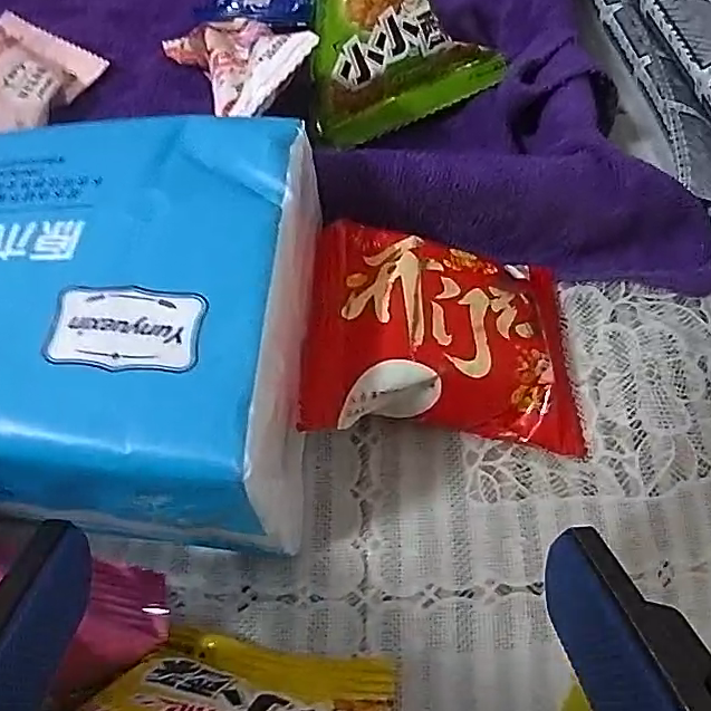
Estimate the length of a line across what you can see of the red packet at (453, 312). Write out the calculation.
True size: about 4.0 cm
Opposite edges: (443, 425), (460, 251)
Size in the image = sqrt((460 - 443)^2 + (425 - 251)^2) = 175 px
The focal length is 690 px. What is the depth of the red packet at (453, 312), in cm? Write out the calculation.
Depth = focal length * true size / size in the image = 690 * 4.0 / 175 = 15.8 cm
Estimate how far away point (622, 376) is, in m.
0.168
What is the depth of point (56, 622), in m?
0.092
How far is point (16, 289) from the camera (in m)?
0.120
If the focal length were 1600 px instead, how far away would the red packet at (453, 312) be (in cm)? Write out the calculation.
Depth = focal length * true size / size in the image = 1600 * 4.0 / 175 = 36.6 cm
